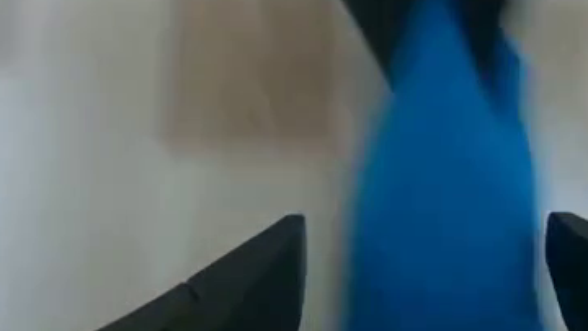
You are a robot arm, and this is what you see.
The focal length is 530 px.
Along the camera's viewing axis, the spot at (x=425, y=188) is twelve centimetres out.
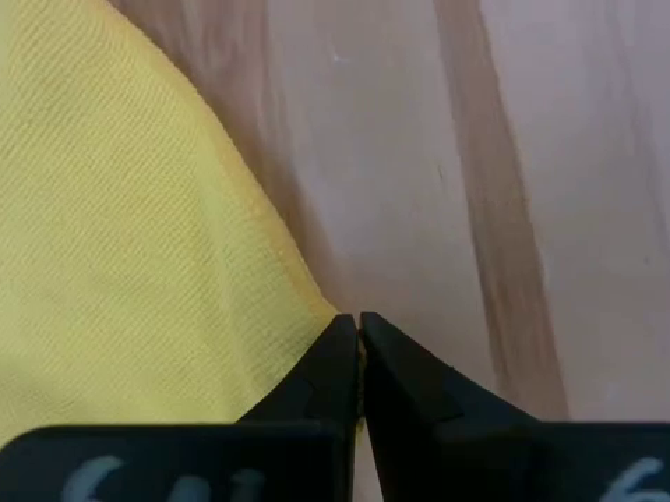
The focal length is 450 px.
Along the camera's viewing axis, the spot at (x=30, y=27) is thirteen centimetres out.
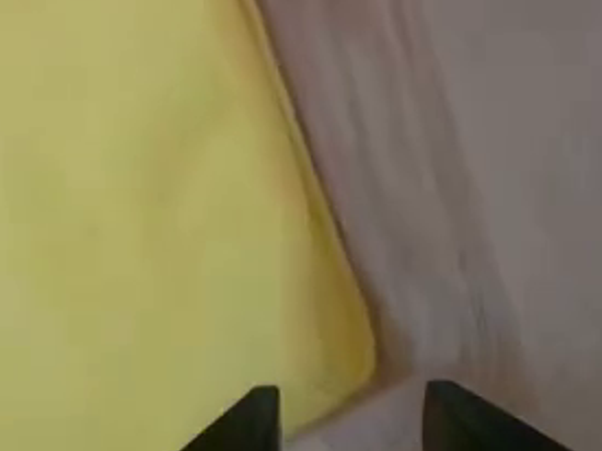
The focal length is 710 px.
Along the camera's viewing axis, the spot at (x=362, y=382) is fifteen centimetres out.
